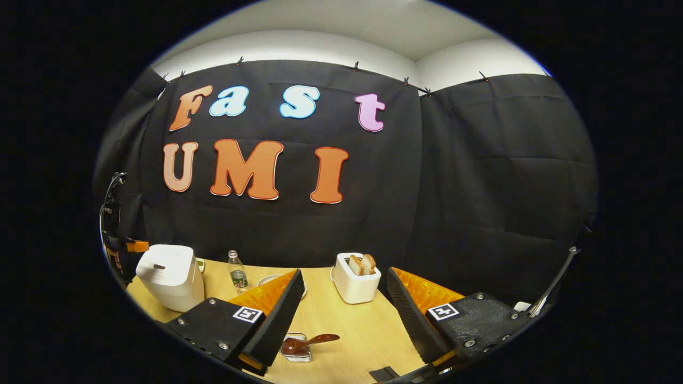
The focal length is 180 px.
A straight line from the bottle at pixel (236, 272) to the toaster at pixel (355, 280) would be 40 cm long.
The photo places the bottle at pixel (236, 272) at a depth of 43 cm.
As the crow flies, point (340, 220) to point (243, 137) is 69 cm.
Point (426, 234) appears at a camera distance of 87 cm.
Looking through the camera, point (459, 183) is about 74 cm away.
